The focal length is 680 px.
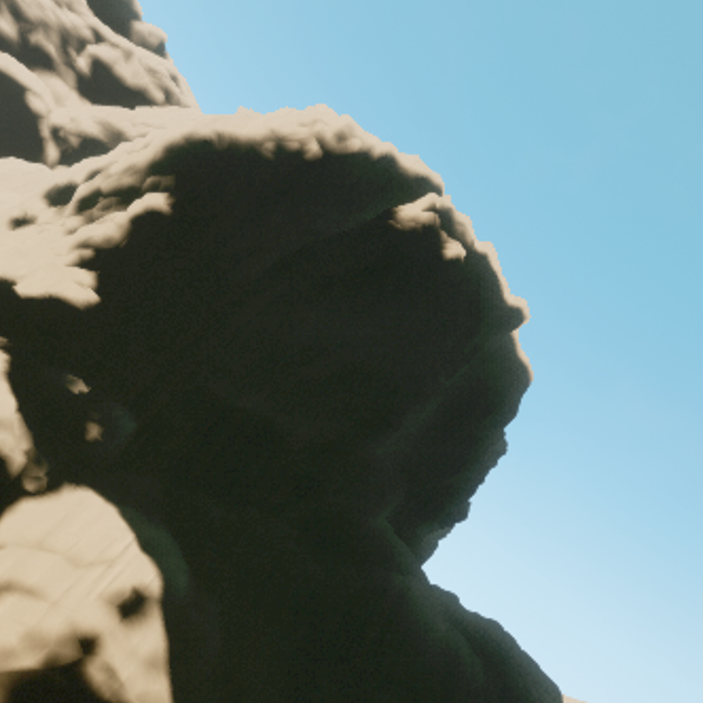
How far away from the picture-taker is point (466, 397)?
156 ft

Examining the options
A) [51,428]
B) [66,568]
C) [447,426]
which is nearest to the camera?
[66,568]

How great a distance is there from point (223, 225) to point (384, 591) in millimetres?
21981

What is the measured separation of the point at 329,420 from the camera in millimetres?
38566

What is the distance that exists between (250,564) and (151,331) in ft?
41.6

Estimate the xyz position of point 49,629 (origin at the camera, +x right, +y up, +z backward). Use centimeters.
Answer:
(-1016, -937, -2229)

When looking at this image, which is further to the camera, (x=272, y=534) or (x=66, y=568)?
(x=272, y=534)

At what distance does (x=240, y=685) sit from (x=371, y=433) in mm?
14928

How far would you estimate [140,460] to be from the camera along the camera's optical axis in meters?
32.3

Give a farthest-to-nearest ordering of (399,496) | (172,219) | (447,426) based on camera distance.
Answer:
(447,426)
(399,496)
(172,219)

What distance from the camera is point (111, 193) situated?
1360 inches

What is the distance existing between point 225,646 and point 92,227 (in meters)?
20.4

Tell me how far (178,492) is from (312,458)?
8.92 meters

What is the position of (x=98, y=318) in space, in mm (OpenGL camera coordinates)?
(-11741, 1498, -31418)

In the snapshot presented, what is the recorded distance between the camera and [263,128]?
35303 millimetres

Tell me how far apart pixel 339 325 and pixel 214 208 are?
28.2 ft

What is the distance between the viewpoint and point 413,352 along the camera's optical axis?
126 ft

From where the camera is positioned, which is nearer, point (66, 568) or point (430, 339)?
point (66, 568)

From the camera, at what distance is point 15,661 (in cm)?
2138

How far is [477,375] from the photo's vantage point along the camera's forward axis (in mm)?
47751

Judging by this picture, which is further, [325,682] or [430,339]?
[430,339]

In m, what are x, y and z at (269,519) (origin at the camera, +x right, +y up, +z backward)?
(-4.38, -9.01, -35.80)

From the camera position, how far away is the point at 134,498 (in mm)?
29890
